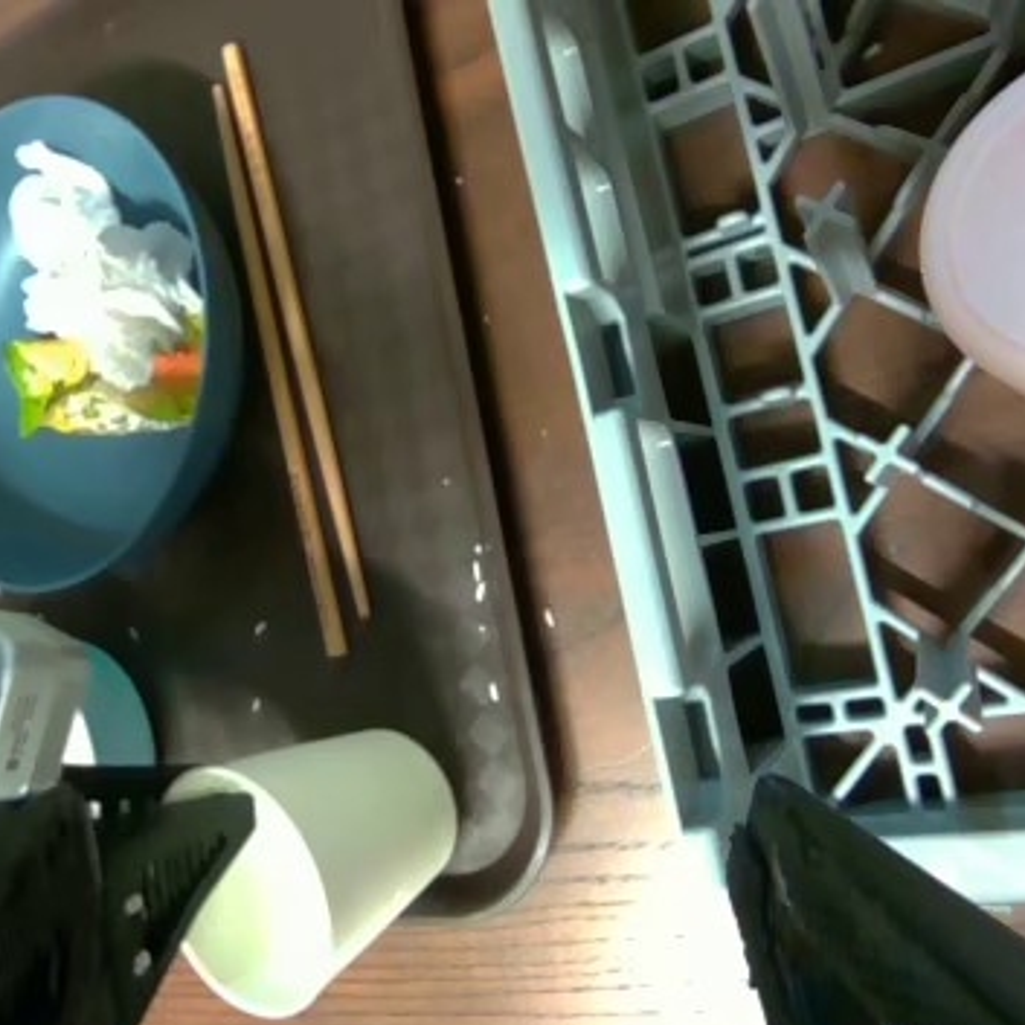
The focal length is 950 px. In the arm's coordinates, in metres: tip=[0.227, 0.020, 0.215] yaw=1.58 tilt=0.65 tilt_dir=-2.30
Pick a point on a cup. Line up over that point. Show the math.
Cup: at (346, 846)
Spot straight below the gripper: (711, 663)
Offset right in the picture ≈ -0.105 m
Offset up in the picture ≈ -0.064 m
Picture right, in the arm's axes = (cos(yaw), sin(yaw)) = (cos(1.58), sin(1.58)) = (-0.009, 1.000)
Picture up, in the arm's axes = (-sin(yaw), cos(yaw)) = (-1.000, -0.009)
Move = offset right × picture right + offset up × picture up = -0.105 × (-0.009, 1.000) + (-0.064) × (-1.000, -0.009) = (0.065, -0.104) m
Goal = tip + move = (0.227, 0.020) + (0.065, -0.104) = (0.292, -0.084) m
Length of the move = √(0.065² + (-0.104)²) = 0.123 m
Lined up already (within 0.02 m)? 0.123 ≥ 0.02, so no
